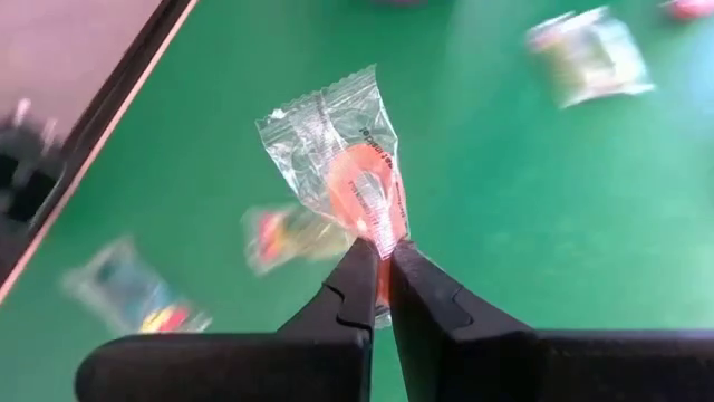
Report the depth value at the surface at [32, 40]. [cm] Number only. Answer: 25.5
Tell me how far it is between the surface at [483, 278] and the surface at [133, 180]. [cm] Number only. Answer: 22.3
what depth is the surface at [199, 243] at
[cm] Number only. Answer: 21.4
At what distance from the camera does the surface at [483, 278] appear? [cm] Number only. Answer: 21.6
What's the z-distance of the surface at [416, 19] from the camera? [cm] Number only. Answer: 28.3
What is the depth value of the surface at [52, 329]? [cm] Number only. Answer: 19.4
